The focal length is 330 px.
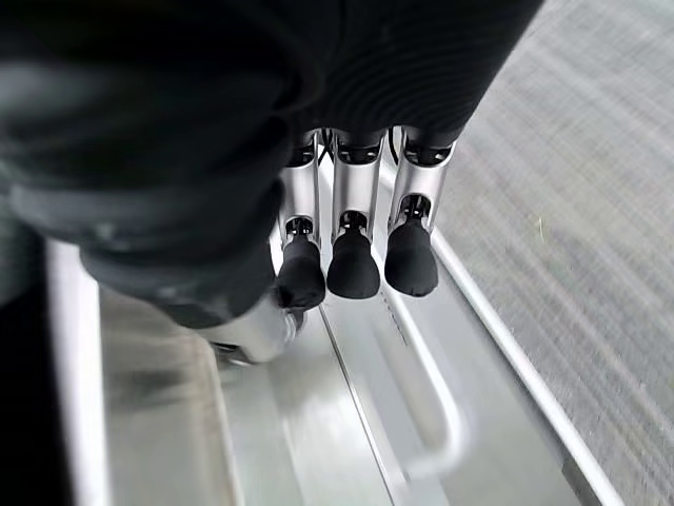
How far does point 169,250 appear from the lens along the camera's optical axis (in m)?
0.060

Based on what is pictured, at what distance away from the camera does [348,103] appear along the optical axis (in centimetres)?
6.5

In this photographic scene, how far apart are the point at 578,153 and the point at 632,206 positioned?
0.393 ft

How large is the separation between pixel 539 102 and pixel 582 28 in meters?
0.181

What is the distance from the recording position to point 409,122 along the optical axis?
0.076m

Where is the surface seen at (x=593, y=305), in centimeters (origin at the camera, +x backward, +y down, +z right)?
(-48.7, 4.9, 40.0)

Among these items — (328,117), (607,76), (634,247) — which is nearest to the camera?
(328,117)

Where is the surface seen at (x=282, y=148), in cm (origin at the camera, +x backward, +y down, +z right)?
(-6.1, -2.3, -0.7)

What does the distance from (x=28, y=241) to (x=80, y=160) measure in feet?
0.146

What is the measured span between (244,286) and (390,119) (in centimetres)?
5.2

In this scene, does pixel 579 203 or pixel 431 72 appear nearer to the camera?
pixel 431 72

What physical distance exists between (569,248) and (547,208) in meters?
0.075

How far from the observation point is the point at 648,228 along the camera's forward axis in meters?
0.478

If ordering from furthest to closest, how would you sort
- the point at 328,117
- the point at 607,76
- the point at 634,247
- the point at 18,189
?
the point at 607,76, the point at 634,247, the point at 328,117, the point at 18,189

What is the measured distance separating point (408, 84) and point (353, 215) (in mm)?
82

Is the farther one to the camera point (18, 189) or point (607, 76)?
point (607, 76)

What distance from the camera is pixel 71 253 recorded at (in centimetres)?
7.8

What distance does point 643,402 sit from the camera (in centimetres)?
44.1

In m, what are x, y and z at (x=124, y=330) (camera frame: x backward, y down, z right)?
(-0.157, 0.028, -0.093)

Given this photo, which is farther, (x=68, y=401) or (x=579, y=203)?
(x=579, y=203)

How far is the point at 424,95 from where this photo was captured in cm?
6.6

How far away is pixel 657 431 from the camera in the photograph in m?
0.430

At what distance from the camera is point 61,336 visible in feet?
0.230
